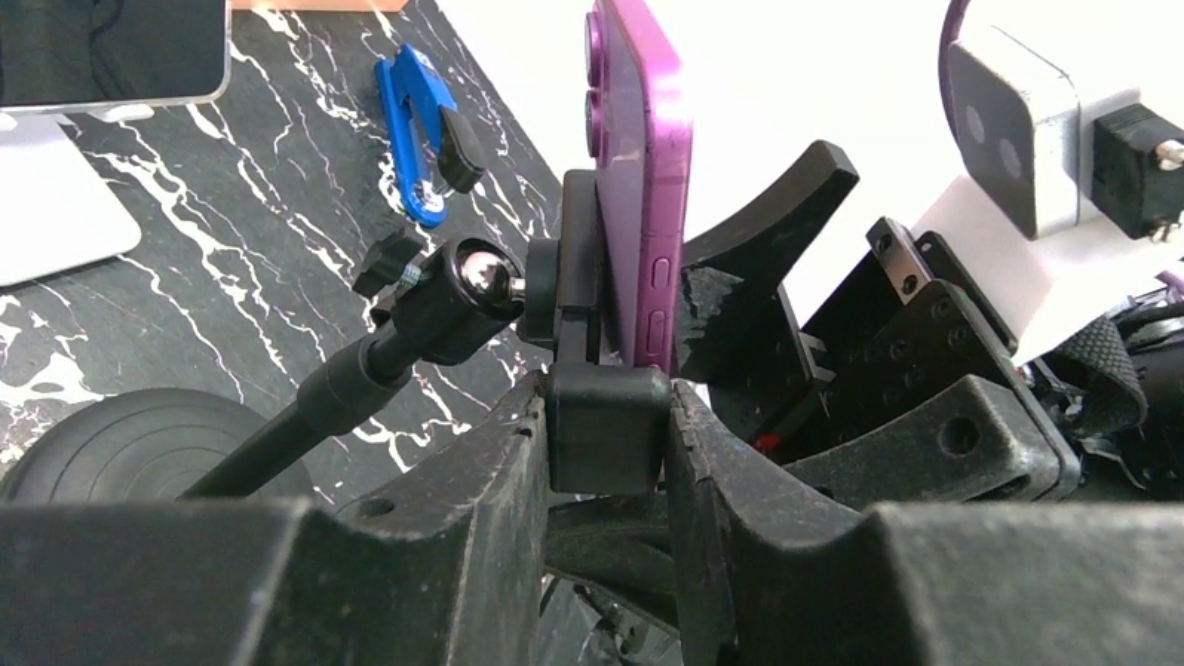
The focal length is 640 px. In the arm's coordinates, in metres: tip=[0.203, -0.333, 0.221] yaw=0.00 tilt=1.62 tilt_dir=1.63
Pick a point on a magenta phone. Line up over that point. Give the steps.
Magenta phone: at (640, 135)
Going straight down, the gripper lands at: (174, 605)
Error right in the picture ≈ -0.045 m (as if seen from straight overhead; perspective puts the point's pixel right of the landing spot)
Error up in the picture ≈ 0.007 m
Picture right, in the arm's axes = (cos(yaw), sin(yaw)) = (cos(0.00), sin(0.00)) = (1.000, 0.000)
Picture up, in the arm's axes = (-sin(yaw), cos(yaw)) = (0.000, 1.000)
Move = error right × picture right + error up × picture up = -0.045 × (1.000, 0.000) + 0.007 × (0.000, 1.000) = (-0.045, 0.007) m
Goal = tip + move = (0.203, -0.333) + (-0.045, 0.007) = (0.158, -0.326) m
Distance to move = √((-0.045)² + 0.007²) = 0.046 m
Lined up already (within 0.02 m)? 0.046 ≥ 0.02, so no
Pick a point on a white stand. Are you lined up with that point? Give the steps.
White stand: at (67, 221)
Going straight down, the gripper lands at: (174, 605)
Error right in the picture ≈ -0.110 m
Error up in the picture ≈ 0.127 m
Picture right, in the arm's axes = (cos(yaw), sin(yaw)) = (cos(0.00), sin(0.00)) = (1.000, 0.000)
Picture up, in the arm's axes = (-sin(yaw), cos(yaw)) = (0.000, 1.000)
Move = error right × picture right + error up × picture up = -0.110 × (1.000, 0.000) + 0.127 × (0.000, 1.000) = (-0.110, 0.127) m
Goal = tip + move = (0.203, -0.333) + (-0.110, 0.127) = (0.093, -0.206) m
Distance to move = √((-0.110)² + 0.127²) = 0.168 m
Lined up (within 0.02 m)? 0.168 ≥ 0.02, so no
